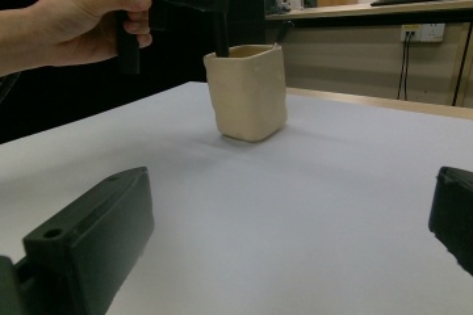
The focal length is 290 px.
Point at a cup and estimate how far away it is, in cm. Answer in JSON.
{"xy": [247, 75], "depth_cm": 32.3}
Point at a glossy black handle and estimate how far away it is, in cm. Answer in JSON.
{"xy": [126, 40], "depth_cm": 32.4}
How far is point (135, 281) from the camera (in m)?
0.201
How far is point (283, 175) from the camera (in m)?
0.299
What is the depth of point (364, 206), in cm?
24.3
